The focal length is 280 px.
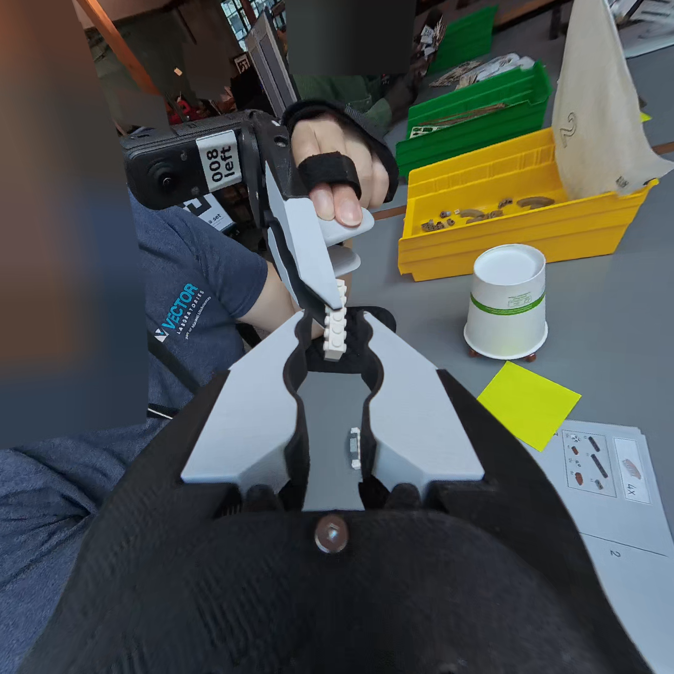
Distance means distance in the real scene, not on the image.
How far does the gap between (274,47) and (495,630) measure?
2.388 ft

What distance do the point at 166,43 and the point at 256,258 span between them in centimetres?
636.0

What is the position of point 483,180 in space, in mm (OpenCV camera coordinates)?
(266, -285, 514)

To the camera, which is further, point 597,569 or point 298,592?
point 597,569

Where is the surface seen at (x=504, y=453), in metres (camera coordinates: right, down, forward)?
(0.040, 0.028, 0.068)

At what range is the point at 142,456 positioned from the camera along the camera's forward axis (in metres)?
0.067

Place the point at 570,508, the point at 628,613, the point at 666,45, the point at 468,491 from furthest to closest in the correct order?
1. the point at 666,45
2. the point at 570,508
3. the point at 628,613
4. the point at 468,491

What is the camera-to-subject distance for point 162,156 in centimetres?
18.2

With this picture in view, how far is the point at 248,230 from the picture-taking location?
2935 millimetres

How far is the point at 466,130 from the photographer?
22.51 inches

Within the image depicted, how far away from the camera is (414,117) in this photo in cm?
74.1

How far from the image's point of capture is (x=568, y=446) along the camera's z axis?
278mm

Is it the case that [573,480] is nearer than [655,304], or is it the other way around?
[573,480]

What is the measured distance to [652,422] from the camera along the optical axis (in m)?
0.265

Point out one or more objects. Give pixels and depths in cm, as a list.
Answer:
- green bin (474, 116): 57.3 cm
- strip (335, 335): 14.7 cm
- yellow bin (510, 226): 37.0 cm
- yellow note (529, 404): 31.3 cm
- upturned paper cup (507, 299): 28.0 cm

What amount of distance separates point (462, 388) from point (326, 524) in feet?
0.185

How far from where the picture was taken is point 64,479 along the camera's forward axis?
24.2cm

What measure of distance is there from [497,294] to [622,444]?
0.585ft
